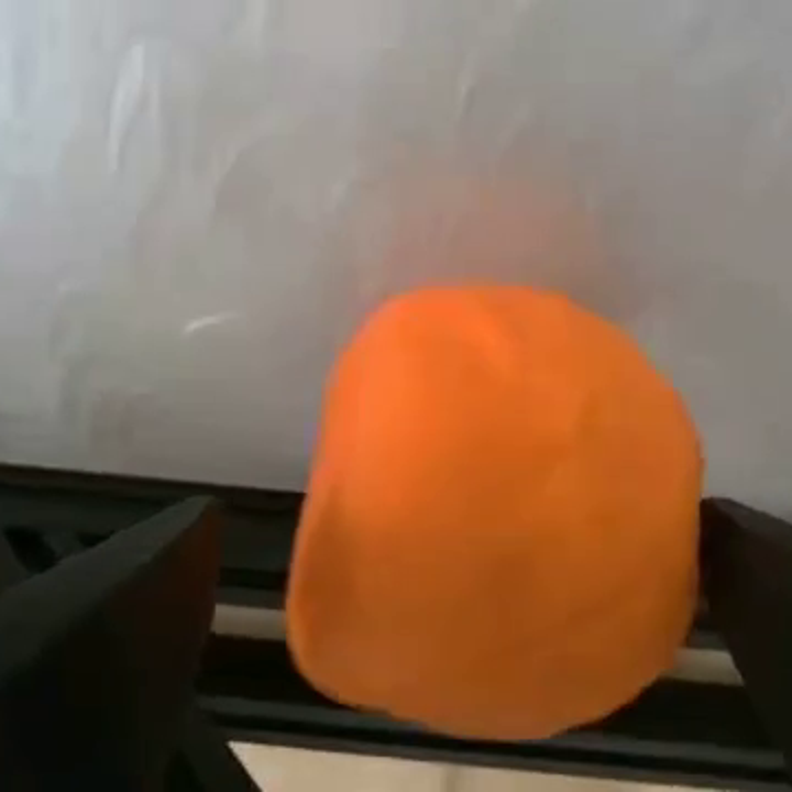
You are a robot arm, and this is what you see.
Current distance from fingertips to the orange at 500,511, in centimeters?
1.5
